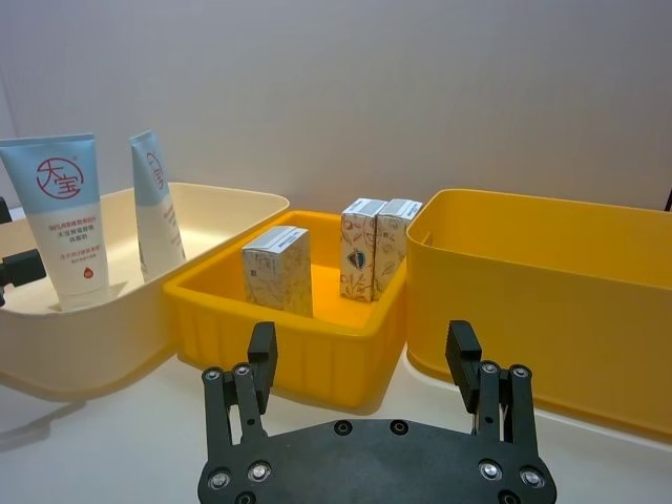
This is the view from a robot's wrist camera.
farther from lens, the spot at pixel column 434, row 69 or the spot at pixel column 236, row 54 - the spot at pixel column 236, row 54
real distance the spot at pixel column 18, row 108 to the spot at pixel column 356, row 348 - 77.3 cm
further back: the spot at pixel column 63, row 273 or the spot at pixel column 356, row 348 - the spot at pixel column 63, row 273
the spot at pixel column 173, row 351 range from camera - 36.5 cm
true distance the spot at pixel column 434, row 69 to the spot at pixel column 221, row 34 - 27.4 cm
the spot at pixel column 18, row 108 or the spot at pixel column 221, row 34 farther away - the spot at pixel column 18, row 108
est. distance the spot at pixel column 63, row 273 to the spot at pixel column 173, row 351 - 14.0 cm
